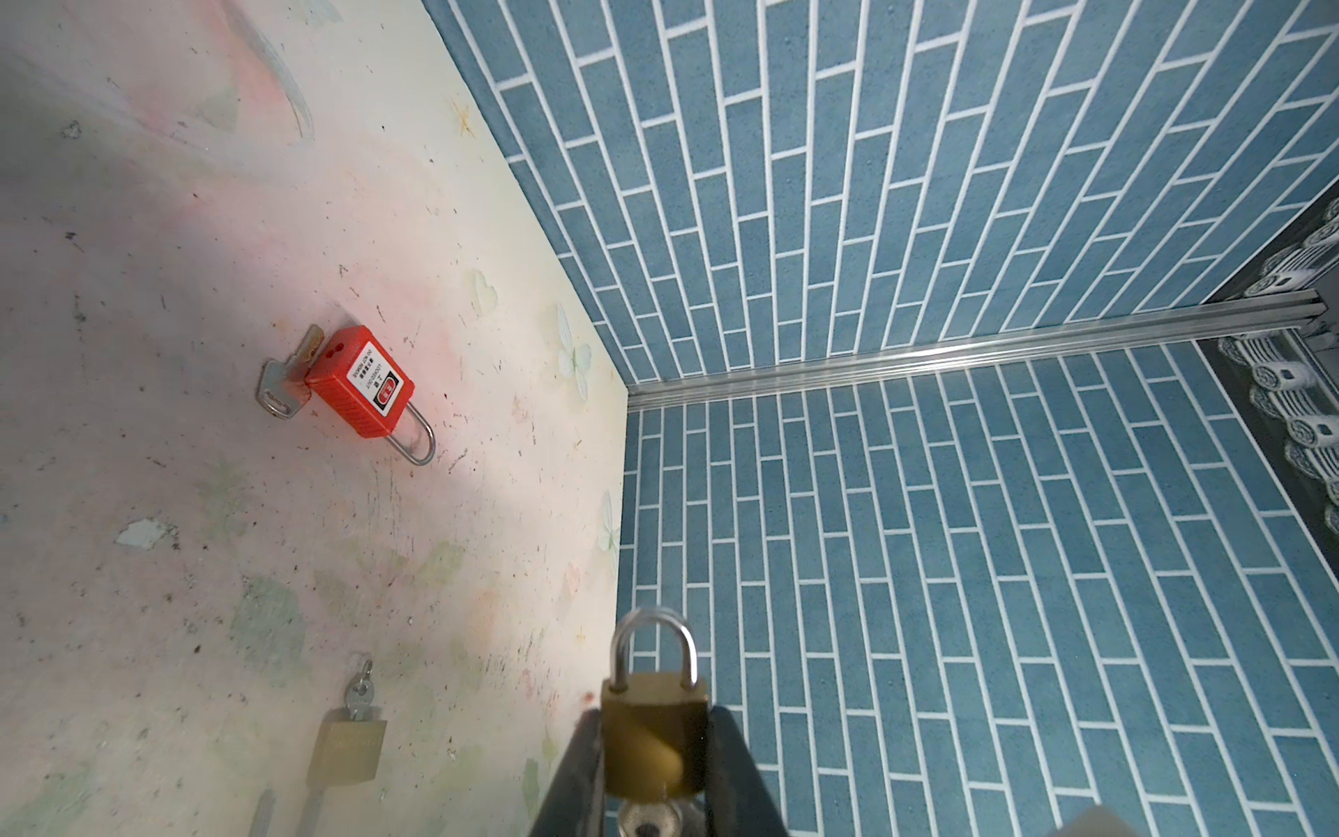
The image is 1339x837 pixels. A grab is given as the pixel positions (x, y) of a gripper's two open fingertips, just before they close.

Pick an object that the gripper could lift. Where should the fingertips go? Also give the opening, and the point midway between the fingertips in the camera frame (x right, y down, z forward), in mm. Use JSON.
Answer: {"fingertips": [[336, 317], [372, 449]], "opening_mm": 72, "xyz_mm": [-170, -39, 269]}

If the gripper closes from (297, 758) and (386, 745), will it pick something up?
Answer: Yes

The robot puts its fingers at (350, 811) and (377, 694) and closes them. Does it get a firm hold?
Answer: Yes

